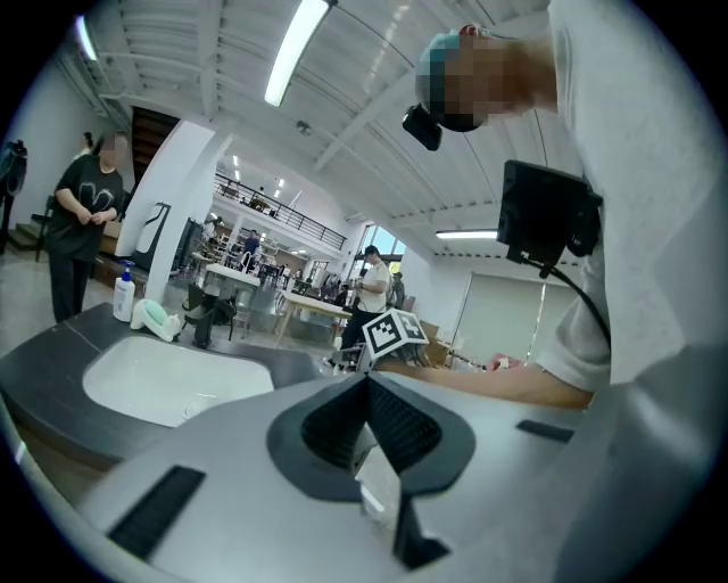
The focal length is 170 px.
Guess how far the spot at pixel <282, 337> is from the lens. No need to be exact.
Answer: 2.53 metres.
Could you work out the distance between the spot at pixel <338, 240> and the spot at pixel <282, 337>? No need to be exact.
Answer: Straight line: 3.56 metres.
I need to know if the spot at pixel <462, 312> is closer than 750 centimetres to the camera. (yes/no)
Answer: Yes
